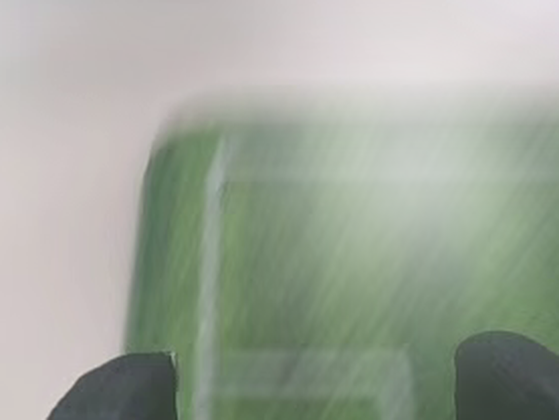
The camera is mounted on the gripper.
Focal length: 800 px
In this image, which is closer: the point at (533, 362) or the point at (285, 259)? point at (533, 362)
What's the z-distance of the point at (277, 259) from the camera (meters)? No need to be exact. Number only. 0.15
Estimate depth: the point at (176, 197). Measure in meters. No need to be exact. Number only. 0.16
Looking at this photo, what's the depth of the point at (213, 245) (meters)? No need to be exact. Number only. 0.15
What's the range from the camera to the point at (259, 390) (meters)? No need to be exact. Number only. 0.13
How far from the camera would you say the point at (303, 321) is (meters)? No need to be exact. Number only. 0.14
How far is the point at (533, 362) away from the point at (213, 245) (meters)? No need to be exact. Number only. 0.08
